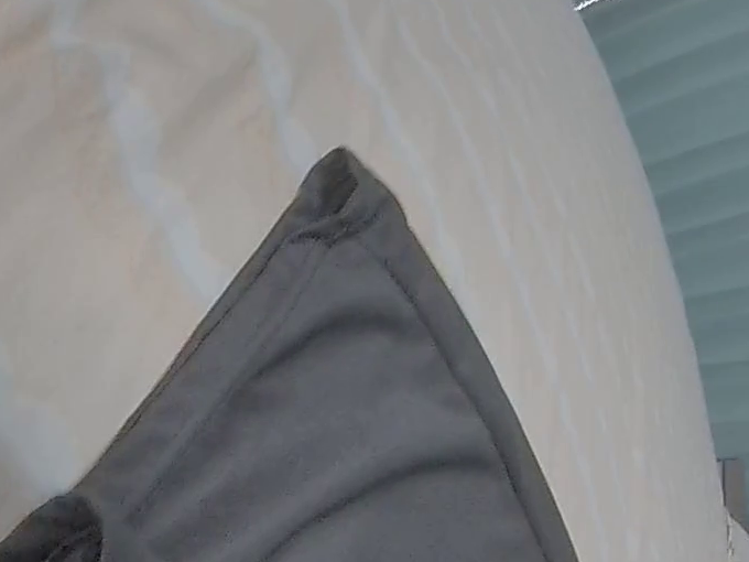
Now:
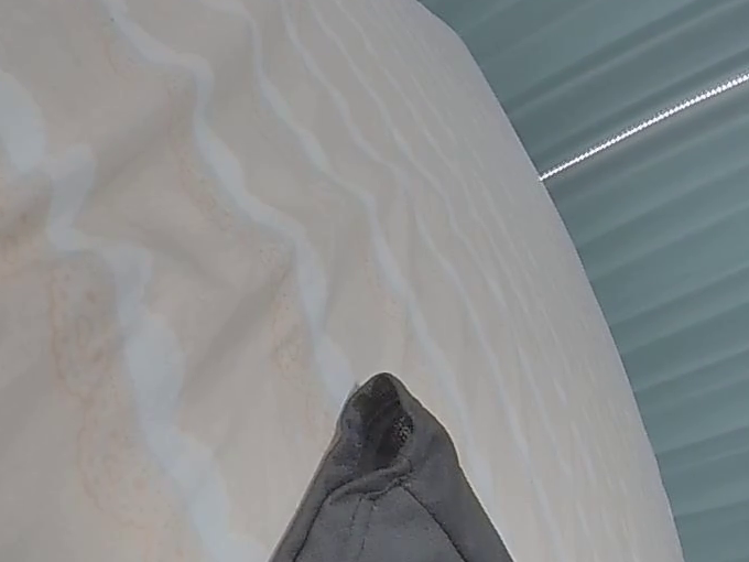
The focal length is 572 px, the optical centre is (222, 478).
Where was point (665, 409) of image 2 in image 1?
[697, 255]
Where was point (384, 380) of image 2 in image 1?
[342, 153]
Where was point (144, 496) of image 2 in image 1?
[130, 218]
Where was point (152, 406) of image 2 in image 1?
[136, 156]
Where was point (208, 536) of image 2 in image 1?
[181, 252]
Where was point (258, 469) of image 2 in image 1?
[224, 211]
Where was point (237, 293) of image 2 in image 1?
[208, 79]
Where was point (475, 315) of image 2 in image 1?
[458, 118]
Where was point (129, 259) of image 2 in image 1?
[116, 53]
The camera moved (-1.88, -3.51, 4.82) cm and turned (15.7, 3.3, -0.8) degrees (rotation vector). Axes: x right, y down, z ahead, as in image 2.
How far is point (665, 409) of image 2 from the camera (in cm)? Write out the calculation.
Match in image 1: (697, 255)
Lens distortion: too large to triangulate
Depth by eye: about 130.6 cm
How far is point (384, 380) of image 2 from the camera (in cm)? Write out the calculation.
Match in image 1: (342, 153)
Lens distortion: too large to triangulate
Depth by eye: about 19.1 cm
